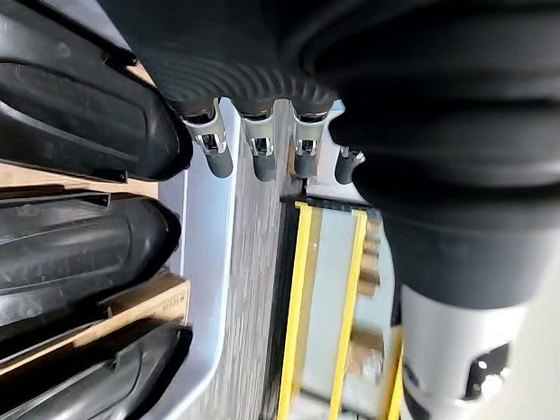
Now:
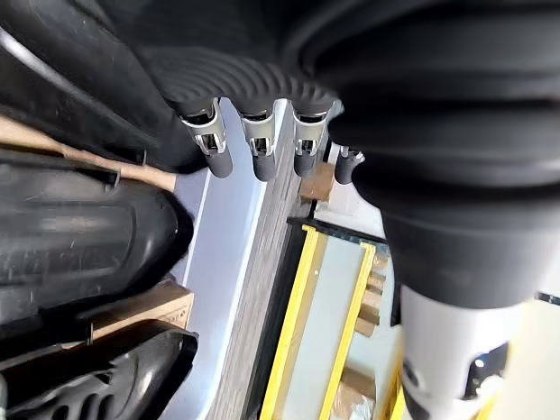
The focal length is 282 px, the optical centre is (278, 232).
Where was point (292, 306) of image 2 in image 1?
[299, 280]
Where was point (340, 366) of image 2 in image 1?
[347, 328]
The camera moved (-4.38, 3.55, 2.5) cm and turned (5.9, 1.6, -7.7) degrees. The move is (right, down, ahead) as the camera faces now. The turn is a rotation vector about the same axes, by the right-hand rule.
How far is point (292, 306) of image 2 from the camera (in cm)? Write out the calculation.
Match in image 1: (299, 280)
Lens distortion: small
Corrected for the turn = (299, 280) rotated by (-5.9, -1.6, 7.7) degrees = (283, 312)
Parallax in x = 283 − 292 = -9 px, too small to triangulate
Depth by eye ≈ 133.9 cm
